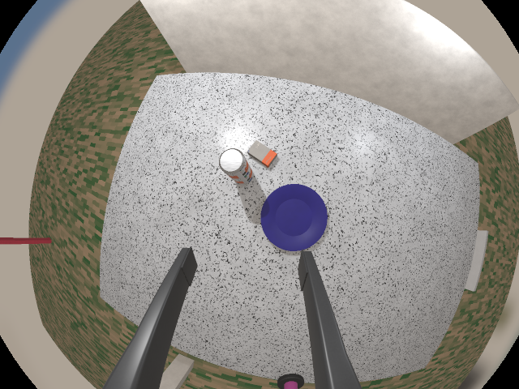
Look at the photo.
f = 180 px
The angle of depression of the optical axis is 81°.
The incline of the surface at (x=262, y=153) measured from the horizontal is 0°.
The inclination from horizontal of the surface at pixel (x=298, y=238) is 22°.
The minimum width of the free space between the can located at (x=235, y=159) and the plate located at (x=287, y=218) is 2.4 inches.
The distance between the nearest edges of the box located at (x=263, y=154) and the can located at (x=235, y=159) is 1.1 inches.
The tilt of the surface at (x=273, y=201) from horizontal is 21°.
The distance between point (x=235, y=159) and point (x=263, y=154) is 5.2 inches.
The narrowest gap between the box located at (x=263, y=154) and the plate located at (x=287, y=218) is 2.4 inches.
